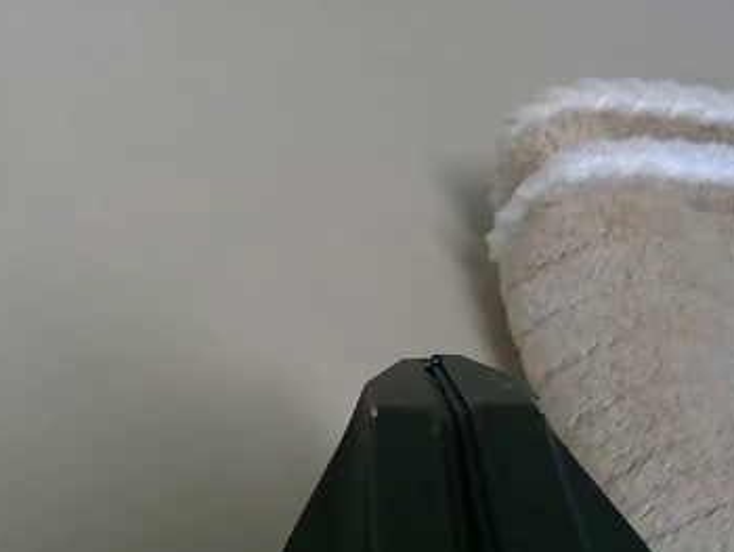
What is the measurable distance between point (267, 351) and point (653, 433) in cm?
7.2

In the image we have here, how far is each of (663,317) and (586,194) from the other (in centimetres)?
3.0

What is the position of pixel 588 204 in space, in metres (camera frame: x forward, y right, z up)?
(0.167, 0.044, 0.014)

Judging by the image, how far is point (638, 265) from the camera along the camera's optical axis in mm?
162

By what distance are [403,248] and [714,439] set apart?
3.19 inches

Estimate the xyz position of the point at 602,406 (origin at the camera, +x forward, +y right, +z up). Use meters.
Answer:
(0.138, 0.039, -0.022)

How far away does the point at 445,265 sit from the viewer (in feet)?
0.617

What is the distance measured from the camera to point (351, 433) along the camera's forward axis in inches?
2.95

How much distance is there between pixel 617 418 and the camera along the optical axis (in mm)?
136

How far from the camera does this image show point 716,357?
0.151 meters

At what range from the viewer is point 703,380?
146 millimetres

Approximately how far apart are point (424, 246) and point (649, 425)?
0.074 meters

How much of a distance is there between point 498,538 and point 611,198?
122 mm

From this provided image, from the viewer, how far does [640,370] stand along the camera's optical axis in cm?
14.4

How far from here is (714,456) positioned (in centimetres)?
13.3

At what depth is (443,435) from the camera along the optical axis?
0.233 feet

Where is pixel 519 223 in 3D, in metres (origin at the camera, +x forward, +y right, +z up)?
(0.170, 0.031, 0.011)
